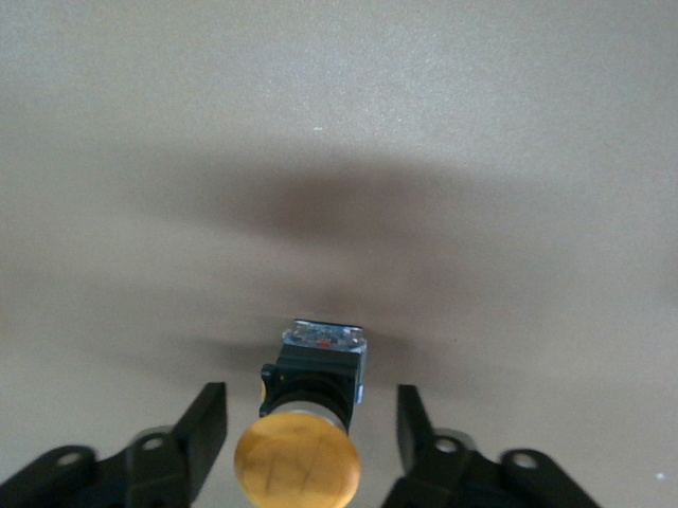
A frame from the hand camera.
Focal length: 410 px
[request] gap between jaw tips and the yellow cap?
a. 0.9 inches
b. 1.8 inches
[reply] b. 1.8 inches
